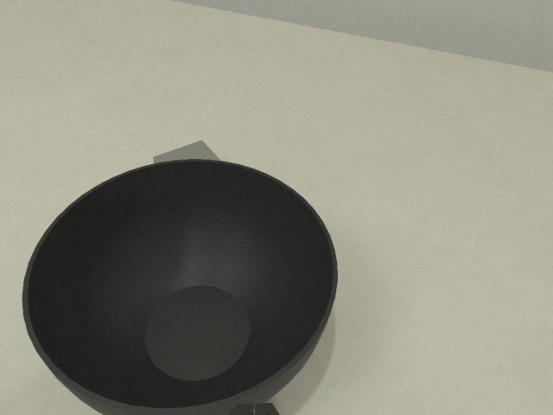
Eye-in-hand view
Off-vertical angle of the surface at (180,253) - 45 deg
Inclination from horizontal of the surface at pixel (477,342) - 0 deg
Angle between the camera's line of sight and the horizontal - 46 deg
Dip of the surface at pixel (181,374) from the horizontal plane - 1 deg
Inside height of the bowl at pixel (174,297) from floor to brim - 66mm
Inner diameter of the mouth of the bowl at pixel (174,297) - 127mm
